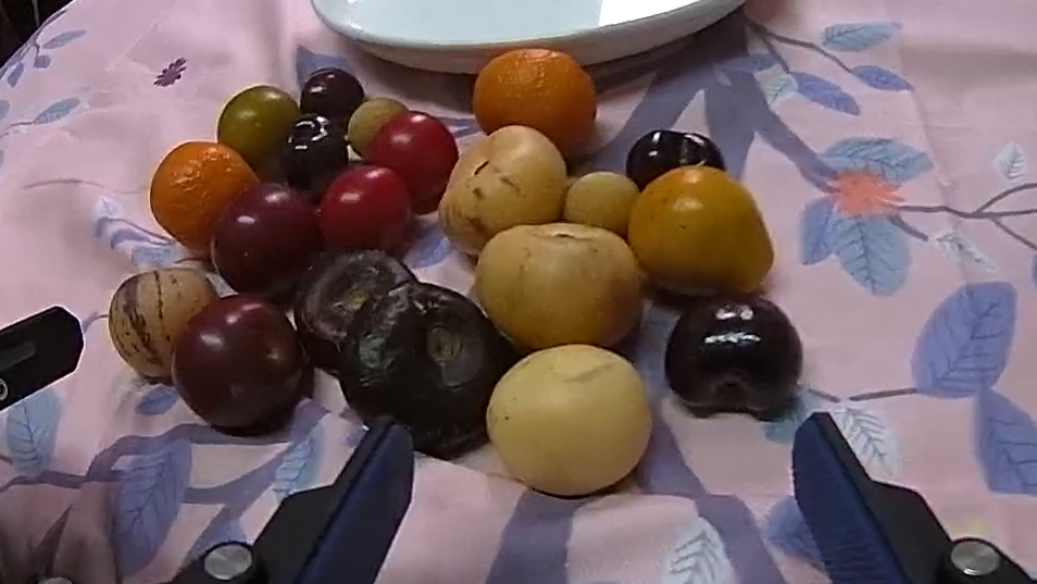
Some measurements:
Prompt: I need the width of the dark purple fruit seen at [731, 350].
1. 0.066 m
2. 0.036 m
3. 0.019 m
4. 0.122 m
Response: 2

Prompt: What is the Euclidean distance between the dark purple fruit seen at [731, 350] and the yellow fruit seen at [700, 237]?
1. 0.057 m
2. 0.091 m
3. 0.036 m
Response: 3

